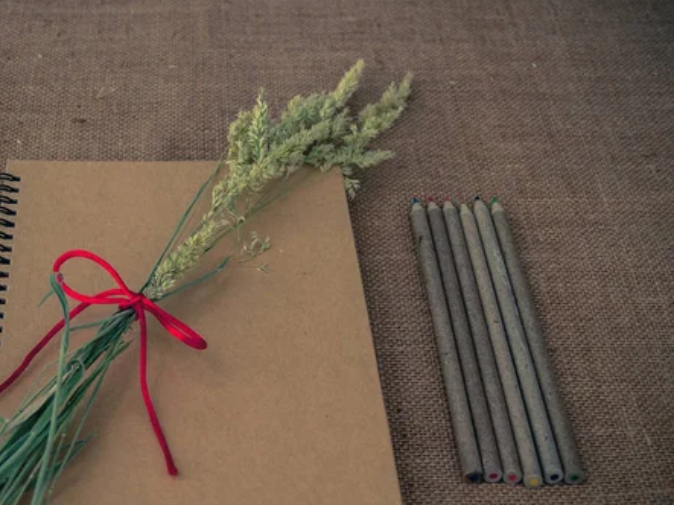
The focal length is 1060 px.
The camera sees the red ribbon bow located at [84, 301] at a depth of 41 centimetres.
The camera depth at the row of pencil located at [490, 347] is 42 centimetres.
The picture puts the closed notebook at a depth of 40 centimetres.
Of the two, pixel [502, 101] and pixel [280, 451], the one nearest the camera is pixel [280, 451].
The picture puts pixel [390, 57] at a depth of 52 centimetres.
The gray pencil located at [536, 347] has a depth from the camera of 42 centimetres.
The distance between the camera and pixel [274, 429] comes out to 40 centimetres.
